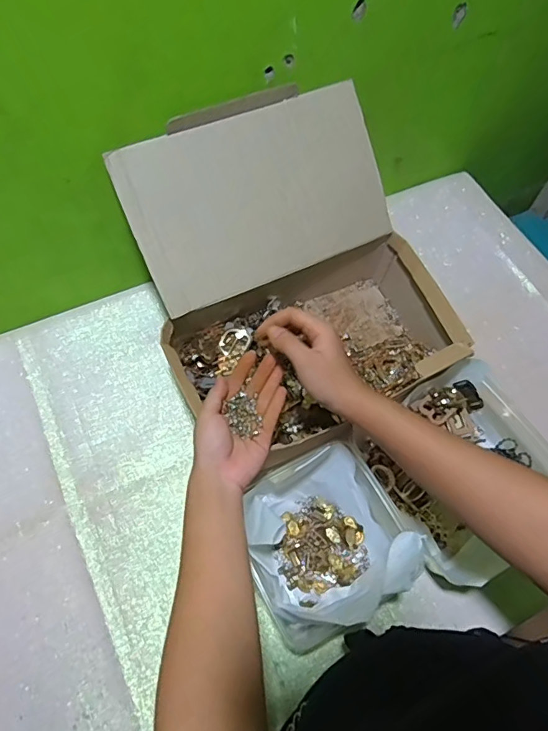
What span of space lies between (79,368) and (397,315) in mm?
455

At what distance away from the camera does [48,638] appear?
0.497 m

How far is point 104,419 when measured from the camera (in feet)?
2.000

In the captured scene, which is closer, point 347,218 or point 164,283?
point 164,283

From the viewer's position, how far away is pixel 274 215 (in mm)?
591

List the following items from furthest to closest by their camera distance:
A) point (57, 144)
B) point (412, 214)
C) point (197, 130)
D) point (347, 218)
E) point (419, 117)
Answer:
point (412, 214), point (419, 117), point (347, 218), point (197, 130), point (57, 144)

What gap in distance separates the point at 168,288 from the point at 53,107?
20.6 centimetres

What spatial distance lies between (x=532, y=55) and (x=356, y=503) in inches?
27.45

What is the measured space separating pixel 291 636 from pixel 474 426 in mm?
336

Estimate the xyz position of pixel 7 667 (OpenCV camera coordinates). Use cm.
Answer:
(-27.4, 30.9, 48.5)

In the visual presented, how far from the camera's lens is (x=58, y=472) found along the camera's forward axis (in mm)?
576

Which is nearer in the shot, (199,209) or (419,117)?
(199,209)

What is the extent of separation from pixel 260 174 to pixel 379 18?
216 millimetres

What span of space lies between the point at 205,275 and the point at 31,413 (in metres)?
0.291

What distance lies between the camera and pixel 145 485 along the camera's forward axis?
0.573 meters

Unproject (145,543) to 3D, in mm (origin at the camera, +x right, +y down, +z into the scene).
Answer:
(-147, 204, 540)

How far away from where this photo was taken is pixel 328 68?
0.553m

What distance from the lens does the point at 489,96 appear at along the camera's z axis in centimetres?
73.8

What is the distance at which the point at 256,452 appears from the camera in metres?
0.458

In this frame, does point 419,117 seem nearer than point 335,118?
No

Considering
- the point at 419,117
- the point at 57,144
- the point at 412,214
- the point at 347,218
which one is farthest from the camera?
the point at 412,214

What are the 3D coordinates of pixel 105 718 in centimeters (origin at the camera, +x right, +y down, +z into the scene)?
(-16.6, 34.8, 46.6)

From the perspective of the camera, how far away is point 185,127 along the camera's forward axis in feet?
1.742
